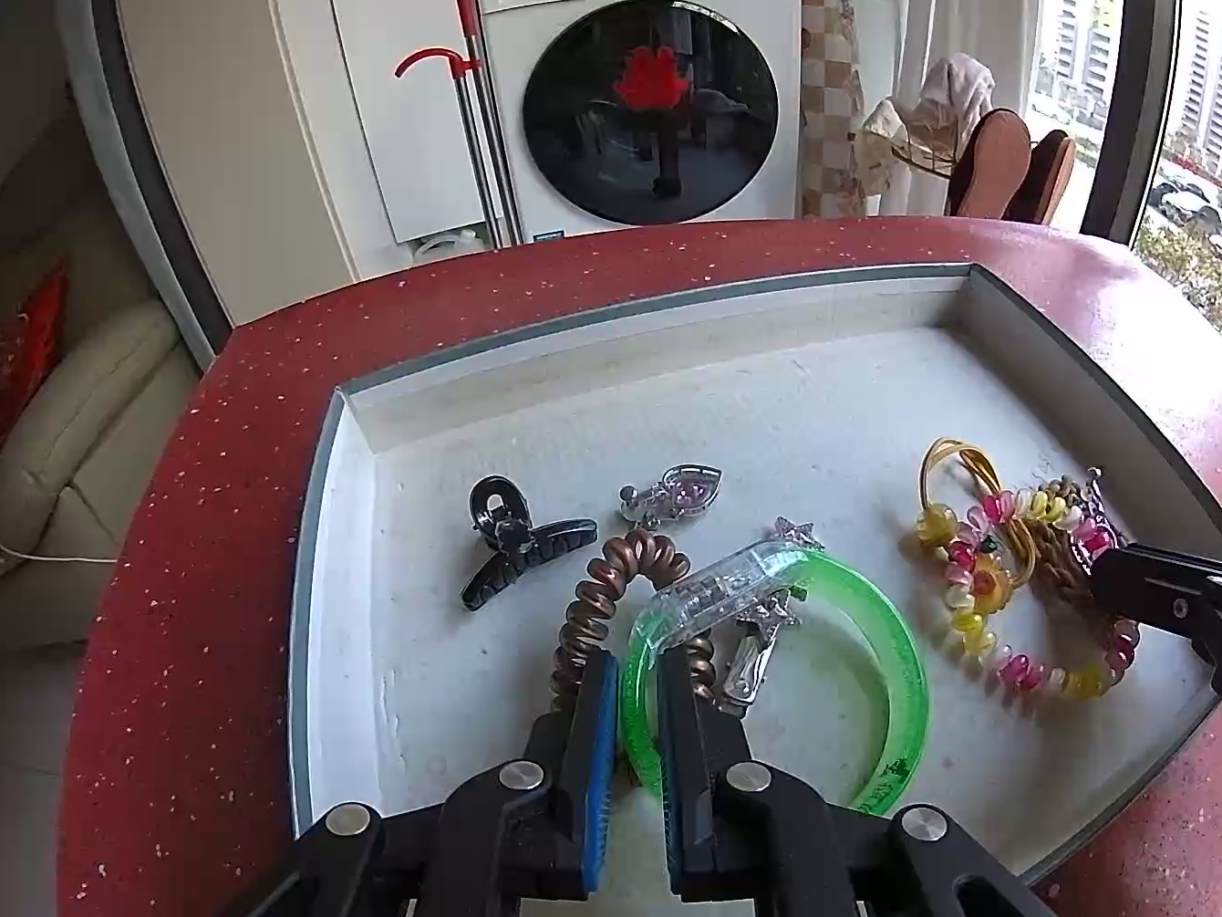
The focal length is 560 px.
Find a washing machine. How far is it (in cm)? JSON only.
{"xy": [653, 79], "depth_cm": 80.0}
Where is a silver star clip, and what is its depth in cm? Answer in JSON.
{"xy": [758, 654], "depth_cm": 13.9}
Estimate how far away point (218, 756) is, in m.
0.136
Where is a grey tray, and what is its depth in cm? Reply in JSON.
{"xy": [343, 483], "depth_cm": 17.2}
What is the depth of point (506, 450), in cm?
19.9
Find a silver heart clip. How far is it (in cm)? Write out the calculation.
Pixel: (680, 487)
Edge pixels: (620, 513), (721, 479)
Span in the image = √((721 − 620)² + (513 − 479)²) = 107 px
True span ≈ 3.3 cm
Depth = focal length × true span ÷ span in the image = 560 × 3.3 ÷ 107 = 17.3 cm
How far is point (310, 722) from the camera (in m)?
0.112
